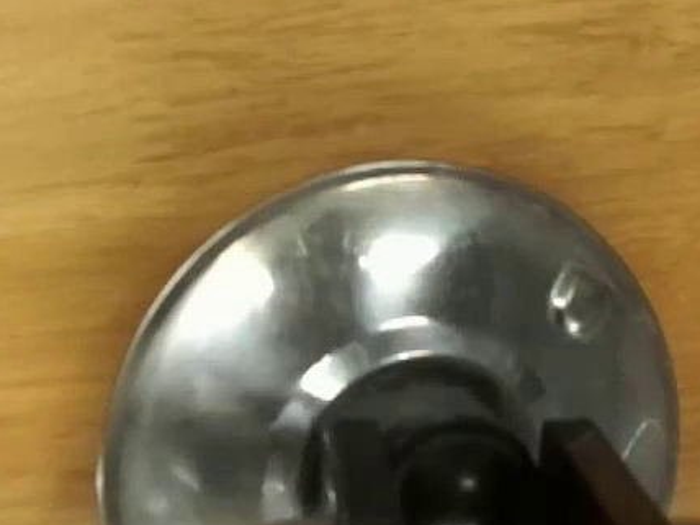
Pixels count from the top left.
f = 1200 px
estimated 3D distance, pixel (347, 166) to pixel (154, 169) ... 1.3 inches
pixel (339, 43) camera range ... 8.0 inches
pixel (327, 197) depth ... 7.2 inches
pixel (390, 352) range from camera ... 7.2 inches
measured depth of pixel (442, 197) ... 7.3 inches
Distance (pixel (327, 197), pixel (442, 197)) ... 0.7 inches
depth at pixel (347, 166) ... 8.1 inches
depth reading for pixel (247, 233) ... 7.2 inches
